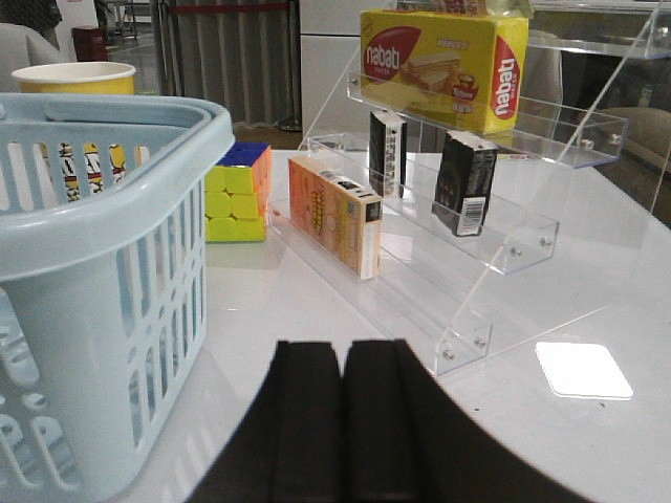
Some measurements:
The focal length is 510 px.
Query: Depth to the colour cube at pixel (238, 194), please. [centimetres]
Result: approximately 55.1 cm
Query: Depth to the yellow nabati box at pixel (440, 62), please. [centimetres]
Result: approximately 46.3 cm
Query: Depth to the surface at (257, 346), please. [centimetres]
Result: approximately 41.7 cm
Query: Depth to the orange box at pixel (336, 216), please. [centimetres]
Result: approximately 51.1 cm
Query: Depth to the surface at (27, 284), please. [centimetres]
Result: approximately 19.6 cm
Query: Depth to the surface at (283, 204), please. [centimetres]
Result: approximately 66.6 cm
